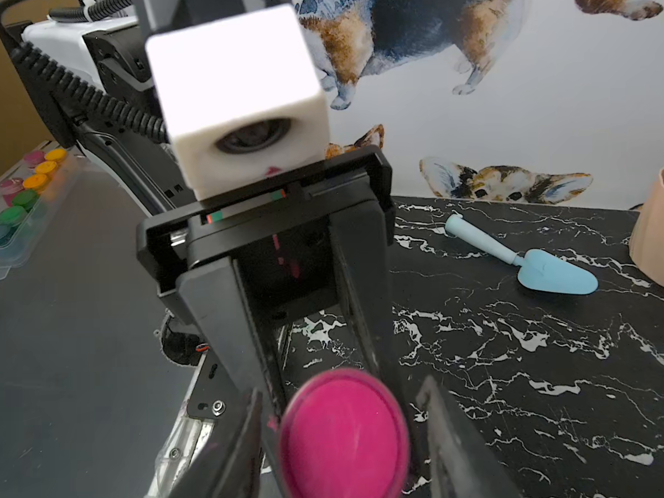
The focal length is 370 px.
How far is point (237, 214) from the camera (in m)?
0.136
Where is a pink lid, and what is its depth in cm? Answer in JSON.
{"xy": [343, 431], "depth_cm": 8.1}
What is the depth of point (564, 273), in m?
0.486
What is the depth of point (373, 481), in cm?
7.7
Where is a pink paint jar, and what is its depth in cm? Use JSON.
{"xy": [11, 186], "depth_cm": 59.9}
